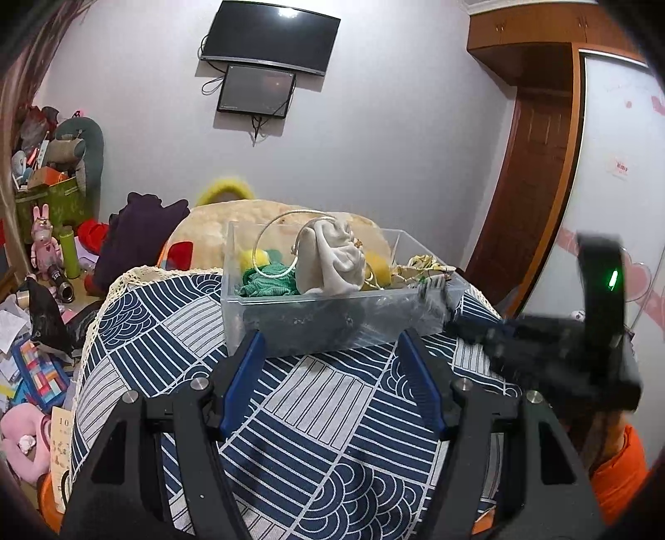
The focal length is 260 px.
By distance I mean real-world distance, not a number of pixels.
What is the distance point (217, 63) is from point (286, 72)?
0.413 m

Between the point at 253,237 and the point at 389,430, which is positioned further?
the point at 253,237

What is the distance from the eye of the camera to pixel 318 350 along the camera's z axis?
0.235m

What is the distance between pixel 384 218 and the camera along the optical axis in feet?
6.009

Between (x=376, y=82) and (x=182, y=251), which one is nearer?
(x=182, y=251)

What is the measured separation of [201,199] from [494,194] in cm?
237.1

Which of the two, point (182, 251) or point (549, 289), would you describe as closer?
point (182, 251)

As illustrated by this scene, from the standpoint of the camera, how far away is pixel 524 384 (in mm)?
121

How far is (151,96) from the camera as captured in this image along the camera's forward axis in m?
0.927

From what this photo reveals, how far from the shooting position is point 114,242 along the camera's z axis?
1.660 ft

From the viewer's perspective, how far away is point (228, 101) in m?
1.072

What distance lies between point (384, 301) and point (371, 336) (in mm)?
47

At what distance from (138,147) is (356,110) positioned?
53.57 inches

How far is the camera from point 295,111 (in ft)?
4.194

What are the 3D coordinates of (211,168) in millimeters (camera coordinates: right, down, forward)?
(-709, -591, 1293)

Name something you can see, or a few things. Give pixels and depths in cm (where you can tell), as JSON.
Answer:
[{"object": "blanket-covered bed", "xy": [258, 216], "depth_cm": 73.8}, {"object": "cloth-covered table", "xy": [333, 424], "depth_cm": 17.6}, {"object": "patterned cloth", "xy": [428, 266]}, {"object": "wooden door", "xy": [532, 200], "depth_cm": 156.1}, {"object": "box", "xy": [333, 320], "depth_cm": 21.6}, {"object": "white drawstring pouch", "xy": [333, 266], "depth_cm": 18.8}]

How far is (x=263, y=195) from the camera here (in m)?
1.483

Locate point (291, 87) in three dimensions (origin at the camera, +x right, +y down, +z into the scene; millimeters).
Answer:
(-226, -1005, 1138)
